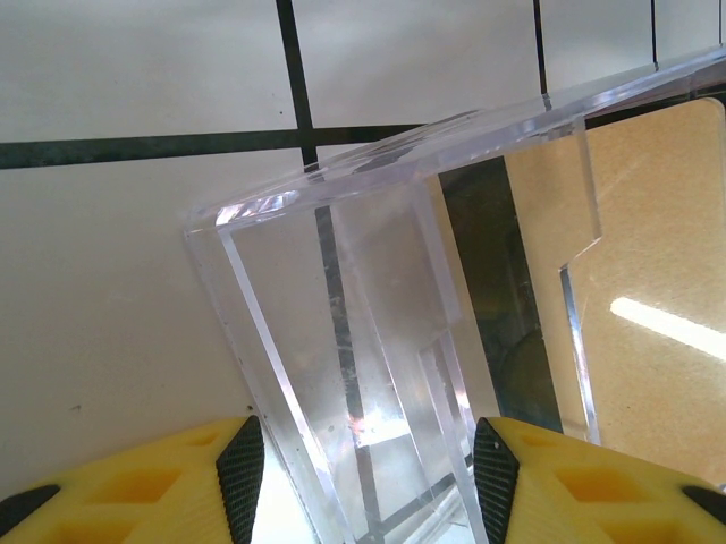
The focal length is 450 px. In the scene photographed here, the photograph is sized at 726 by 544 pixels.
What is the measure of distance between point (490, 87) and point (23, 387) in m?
0.139

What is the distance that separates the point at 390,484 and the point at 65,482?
7.9 centimetres

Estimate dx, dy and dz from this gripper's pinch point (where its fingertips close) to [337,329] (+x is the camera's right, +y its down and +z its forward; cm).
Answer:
(-0.7, -2.1, 1.3)

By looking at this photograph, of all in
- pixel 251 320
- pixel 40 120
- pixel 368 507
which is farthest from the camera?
pixel 368 507

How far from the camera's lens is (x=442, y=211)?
0.114 meters

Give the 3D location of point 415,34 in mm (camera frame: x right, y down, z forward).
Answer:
(15, -64, 119)

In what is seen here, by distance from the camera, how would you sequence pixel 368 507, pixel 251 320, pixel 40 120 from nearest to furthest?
pixel 40 120 < pixel 251 320 < pixel 368 507

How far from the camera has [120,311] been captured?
3.15 inches

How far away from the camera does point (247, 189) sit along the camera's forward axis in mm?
93

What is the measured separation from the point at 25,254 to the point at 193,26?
51 millimetres

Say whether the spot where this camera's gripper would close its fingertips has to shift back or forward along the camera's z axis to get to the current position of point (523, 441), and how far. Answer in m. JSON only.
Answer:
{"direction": "back", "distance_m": 0.017}

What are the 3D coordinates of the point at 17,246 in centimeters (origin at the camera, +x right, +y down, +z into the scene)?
(-5.5, -0.4, 7.1)

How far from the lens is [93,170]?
7.6 cm

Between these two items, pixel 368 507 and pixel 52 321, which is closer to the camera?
pixel 52 321

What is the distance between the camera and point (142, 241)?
82 millimetres

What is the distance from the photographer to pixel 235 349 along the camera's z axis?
9.3 cm

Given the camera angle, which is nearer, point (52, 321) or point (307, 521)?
point (52, 321)

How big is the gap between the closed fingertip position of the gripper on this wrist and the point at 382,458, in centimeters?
2.8

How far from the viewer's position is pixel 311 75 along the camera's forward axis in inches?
3.97

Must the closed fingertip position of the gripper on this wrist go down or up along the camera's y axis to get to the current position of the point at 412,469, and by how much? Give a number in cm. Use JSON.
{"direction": "down", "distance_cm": 2.0}

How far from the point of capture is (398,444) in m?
0.120

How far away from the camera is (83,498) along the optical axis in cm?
6.2

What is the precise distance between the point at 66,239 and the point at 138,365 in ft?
0.083

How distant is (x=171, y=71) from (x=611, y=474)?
0.334 ft

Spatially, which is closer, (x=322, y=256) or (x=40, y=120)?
(x=40, y=120)

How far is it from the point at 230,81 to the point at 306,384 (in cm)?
6.7

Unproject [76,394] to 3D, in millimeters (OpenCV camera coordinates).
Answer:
(-49, 21, 76)
